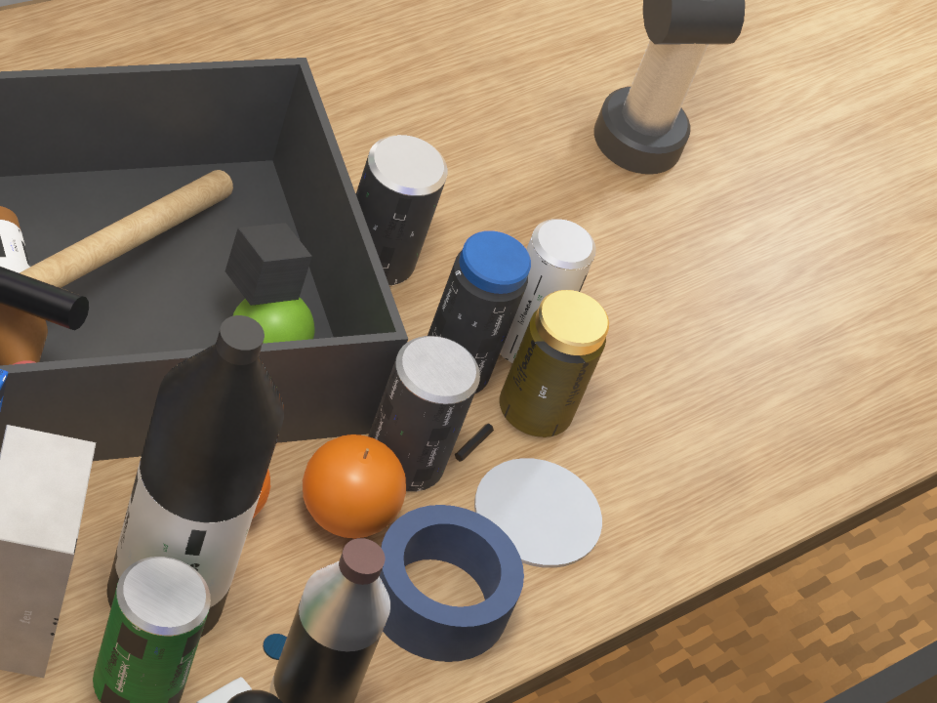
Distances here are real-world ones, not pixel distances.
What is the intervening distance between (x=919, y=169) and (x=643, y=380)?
0.415 m

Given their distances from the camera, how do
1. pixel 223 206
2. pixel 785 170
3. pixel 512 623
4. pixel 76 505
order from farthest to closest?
1. pixel 785 170
2. pixel 223 206
3. pixel 512 623
4. pixel 76 505

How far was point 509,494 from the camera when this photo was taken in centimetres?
227.9

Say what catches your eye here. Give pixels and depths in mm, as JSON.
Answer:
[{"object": "bottle", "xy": [204, 462], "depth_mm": 1948}]

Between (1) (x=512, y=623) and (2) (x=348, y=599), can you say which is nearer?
(2) (x=348, y=599)

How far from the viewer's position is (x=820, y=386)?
2442 mm

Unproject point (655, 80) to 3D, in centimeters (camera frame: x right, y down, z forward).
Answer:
(16.2, -23.5, 248.8)

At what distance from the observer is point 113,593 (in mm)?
2110

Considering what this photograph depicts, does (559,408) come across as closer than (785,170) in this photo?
Yes

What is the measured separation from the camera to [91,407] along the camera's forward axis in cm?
214.8

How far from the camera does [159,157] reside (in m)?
2.401

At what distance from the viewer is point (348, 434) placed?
2279mm

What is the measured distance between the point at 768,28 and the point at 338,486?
0.787 metres

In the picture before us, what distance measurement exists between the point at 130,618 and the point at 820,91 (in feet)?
3.269

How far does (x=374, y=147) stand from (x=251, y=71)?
124 millimetres

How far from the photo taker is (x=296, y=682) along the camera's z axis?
2.063 metres

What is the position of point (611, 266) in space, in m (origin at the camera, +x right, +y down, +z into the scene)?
(0.123, -0.074, 2.471)

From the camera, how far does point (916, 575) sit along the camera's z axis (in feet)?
11.227
